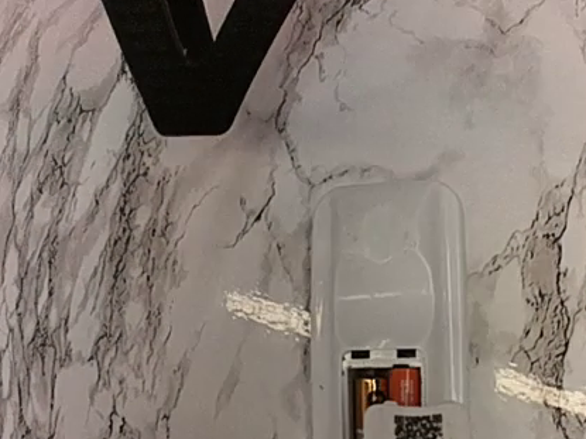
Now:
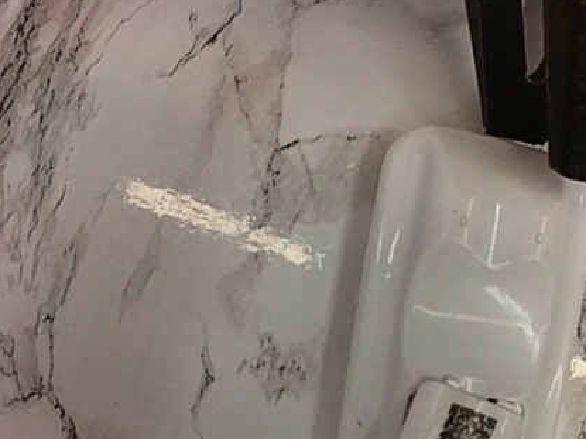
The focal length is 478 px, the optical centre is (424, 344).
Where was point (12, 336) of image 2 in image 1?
[138, 430]
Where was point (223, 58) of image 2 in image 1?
[267, 231]
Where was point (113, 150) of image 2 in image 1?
[201, 301]
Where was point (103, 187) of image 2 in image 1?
[197, 326]
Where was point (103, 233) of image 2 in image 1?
[200, 358]
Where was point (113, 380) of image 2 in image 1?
out of view
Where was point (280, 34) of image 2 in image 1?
[303, 209]
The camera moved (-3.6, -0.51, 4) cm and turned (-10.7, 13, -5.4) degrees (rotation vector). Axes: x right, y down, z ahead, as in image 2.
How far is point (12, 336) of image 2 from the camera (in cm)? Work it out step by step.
Same point in image 1: (138, 430)
Lens distortion: too large to triangulate
Depth by eye ≈ 9.9 cm
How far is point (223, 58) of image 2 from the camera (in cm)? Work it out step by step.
Same point in image 1: (267, 231)
Lens distortion: too large to triangulate
Depth by eye ≈ 9.8 cm
